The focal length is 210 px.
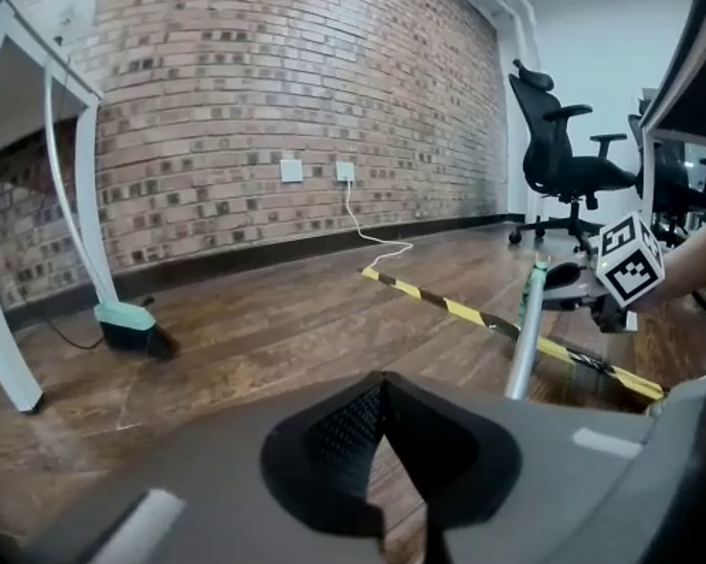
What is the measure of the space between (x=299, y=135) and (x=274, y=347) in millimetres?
835

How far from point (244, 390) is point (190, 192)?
0.74 m

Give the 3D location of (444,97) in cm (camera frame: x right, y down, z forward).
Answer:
(59.4, -126.4, 107.1)

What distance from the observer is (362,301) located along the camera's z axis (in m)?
0.52

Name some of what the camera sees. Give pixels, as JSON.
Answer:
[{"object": "white cable", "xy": [379, 241]}]

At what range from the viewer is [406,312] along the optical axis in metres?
0.45

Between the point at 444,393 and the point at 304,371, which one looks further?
the point at 304,371

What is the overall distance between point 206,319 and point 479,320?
2.016 ft

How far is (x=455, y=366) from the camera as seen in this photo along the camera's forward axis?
0.28m

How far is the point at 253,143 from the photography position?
70.3 cm

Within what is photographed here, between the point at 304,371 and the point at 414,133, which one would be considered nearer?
the point at 304,371

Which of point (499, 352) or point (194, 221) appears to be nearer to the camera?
point (499, 352)

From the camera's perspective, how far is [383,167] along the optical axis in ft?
3.34

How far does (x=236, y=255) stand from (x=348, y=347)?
664mm

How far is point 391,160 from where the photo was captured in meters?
1.03

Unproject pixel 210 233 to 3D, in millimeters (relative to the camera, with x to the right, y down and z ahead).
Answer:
(-541, -175, 731)

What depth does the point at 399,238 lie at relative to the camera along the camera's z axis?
1193 mm

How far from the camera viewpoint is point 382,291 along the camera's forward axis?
0.56 metres
